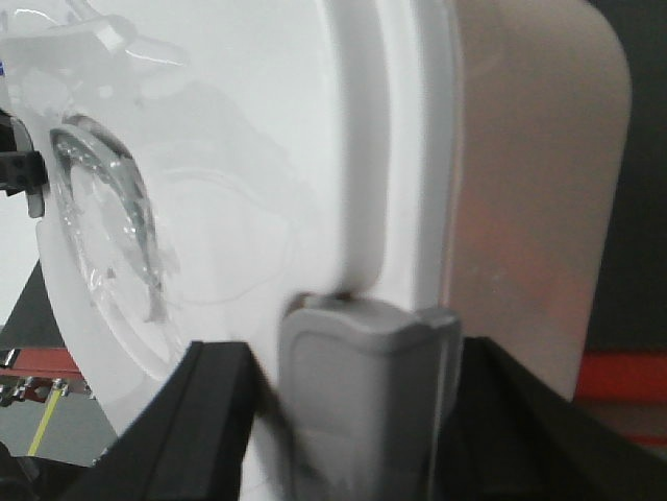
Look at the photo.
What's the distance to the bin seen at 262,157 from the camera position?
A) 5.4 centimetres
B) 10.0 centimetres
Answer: B
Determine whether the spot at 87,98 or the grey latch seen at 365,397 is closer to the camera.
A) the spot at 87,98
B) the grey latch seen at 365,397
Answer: B
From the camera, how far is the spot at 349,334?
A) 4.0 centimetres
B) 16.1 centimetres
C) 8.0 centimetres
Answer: C
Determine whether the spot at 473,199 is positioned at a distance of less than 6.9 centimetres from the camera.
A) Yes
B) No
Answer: B
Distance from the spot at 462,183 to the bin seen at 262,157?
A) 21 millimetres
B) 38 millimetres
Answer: B
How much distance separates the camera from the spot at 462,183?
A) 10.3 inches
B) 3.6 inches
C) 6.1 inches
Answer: B
